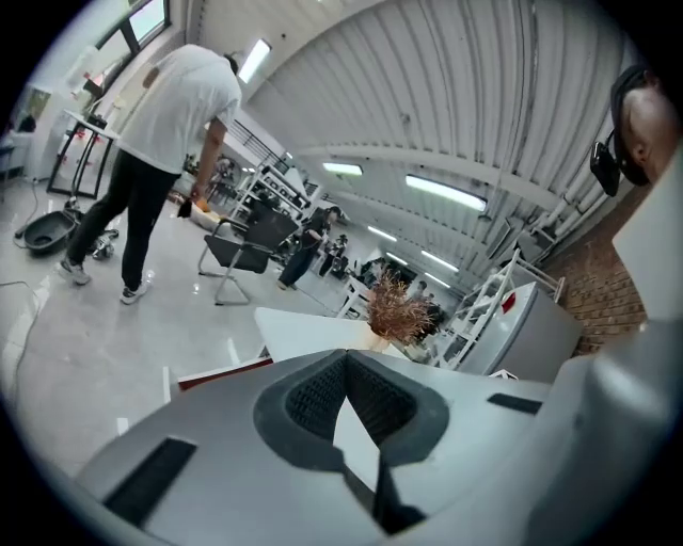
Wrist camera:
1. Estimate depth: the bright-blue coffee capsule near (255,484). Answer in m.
not visible
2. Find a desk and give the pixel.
(310,331)
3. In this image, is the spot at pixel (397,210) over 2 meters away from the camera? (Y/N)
Y
